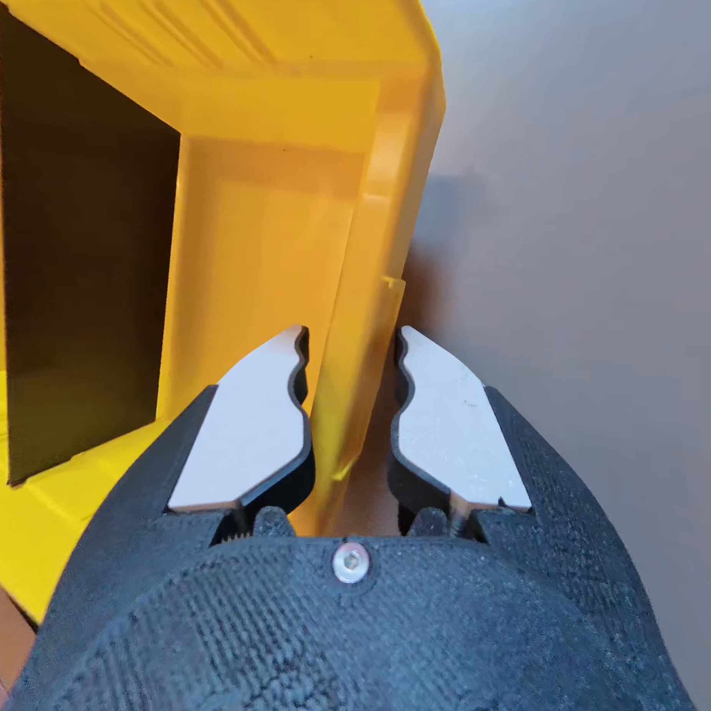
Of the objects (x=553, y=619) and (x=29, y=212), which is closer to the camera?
(x=553, y=619)

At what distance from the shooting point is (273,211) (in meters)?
0.16

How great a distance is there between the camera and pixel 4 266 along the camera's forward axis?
0.407 ft

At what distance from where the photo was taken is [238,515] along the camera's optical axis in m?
0.06

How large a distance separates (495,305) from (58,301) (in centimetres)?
20.1

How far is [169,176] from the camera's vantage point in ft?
0.57

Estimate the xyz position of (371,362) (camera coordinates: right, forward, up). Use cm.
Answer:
(0.6, 11.5, -0.2)

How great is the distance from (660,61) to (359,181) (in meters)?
0.11

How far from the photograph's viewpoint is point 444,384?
94 mm

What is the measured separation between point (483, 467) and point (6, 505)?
212mm

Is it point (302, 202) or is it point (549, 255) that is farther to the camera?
point (302, 202)

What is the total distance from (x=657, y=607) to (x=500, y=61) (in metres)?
0.23

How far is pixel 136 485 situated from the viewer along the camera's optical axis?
6.5 centimetres

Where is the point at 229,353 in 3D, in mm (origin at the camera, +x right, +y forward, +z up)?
(-77, 187, 1)

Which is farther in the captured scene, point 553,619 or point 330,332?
point 330,332

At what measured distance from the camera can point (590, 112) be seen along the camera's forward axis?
11.3cm

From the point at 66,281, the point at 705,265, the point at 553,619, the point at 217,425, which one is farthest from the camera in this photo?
the point at 66,281

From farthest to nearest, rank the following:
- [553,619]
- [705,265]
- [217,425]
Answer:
1. [705,265]
2. [217,425]
3. [553,619]

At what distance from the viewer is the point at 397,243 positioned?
103 mm

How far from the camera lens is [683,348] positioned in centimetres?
11.4

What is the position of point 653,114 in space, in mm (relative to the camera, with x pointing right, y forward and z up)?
(104, 107, 84)

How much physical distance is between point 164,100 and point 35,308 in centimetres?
11.2

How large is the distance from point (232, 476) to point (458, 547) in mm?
47
